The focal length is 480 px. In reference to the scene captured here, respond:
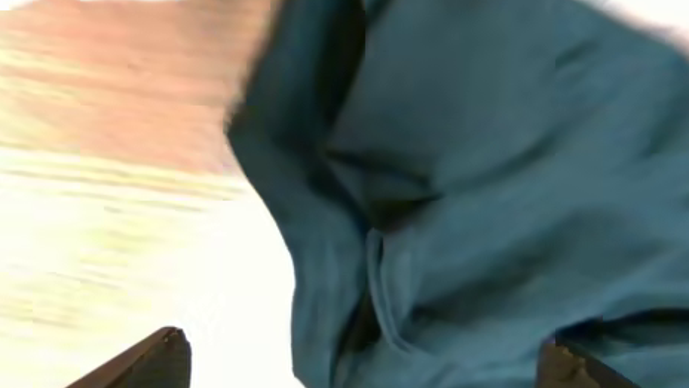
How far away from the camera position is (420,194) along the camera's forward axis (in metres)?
0.231

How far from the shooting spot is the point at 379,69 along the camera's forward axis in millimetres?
204

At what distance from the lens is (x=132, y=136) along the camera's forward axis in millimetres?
228

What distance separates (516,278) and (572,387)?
6.96 inches

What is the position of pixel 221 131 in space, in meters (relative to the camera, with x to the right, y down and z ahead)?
(-0.056, -0.029, 0.223)

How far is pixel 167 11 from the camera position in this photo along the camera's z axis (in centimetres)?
19.9

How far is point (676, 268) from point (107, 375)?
0.874 feet

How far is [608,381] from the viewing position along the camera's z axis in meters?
0.071

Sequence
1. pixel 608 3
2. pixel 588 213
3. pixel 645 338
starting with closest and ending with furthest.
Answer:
pixel 608 3 → pixel 588 213 → pixel 645 338

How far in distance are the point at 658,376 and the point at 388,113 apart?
22.0 centimetres

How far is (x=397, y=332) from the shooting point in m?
0.262

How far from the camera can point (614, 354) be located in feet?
0.832

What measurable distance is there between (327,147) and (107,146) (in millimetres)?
104

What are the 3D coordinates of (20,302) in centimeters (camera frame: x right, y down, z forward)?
(-18.5, 6.2, 28.4)

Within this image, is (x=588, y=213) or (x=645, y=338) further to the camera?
(x=645, y=338)

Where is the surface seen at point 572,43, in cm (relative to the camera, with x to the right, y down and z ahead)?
(9.4, -6.2, 19.2)

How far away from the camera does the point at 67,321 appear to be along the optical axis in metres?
0.289

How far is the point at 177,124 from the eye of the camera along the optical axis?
223 millimetres

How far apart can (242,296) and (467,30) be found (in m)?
0.180

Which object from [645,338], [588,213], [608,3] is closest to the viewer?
[608,3]

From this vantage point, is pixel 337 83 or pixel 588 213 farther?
pixel 588 213

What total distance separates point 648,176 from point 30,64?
28.3 cm

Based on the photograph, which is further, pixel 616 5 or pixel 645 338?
pixel 645 338
